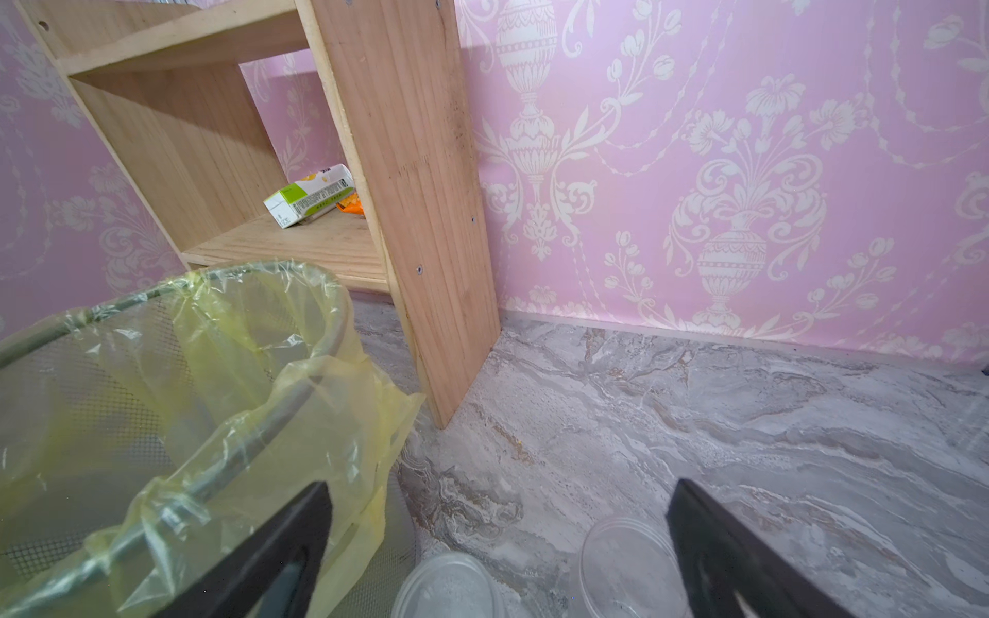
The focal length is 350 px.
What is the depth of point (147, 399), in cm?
25.9
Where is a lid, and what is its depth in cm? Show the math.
Pixel: (448, 588)
Edges: (402, 585), (494, 585)
Size in the image = 494 - 402 = 92 px
Actual size: about 4.7 cm
Depth = focal length * actual size / size in the image = 350 * 4.7 / 92 = 17.9 cm
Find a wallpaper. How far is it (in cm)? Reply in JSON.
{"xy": [736, 157], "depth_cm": 42.5}
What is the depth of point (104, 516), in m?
0.225
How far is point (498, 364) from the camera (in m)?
0.546
